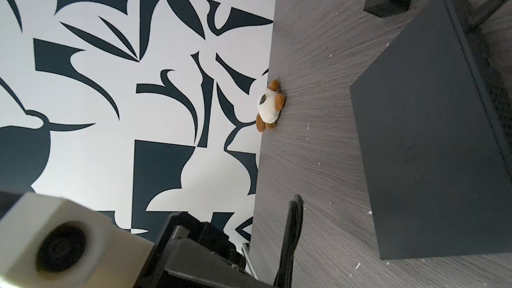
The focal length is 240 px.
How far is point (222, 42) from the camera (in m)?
0.600
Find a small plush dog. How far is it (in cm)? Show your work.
Position in the image: (273, 100)
Edge pixels: (260, 131), (279, 84)
Size in pixels = sqrt((279 - 260)^2 + (131 - 84)^2) = 51 px
True size: about 10.3 cm
Depth = focal length * true size / size in pixels = 240 * 10.3 / 51 = 48.5 cm
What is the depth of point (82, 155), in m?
0.536
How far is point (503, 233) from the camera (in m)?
0.120
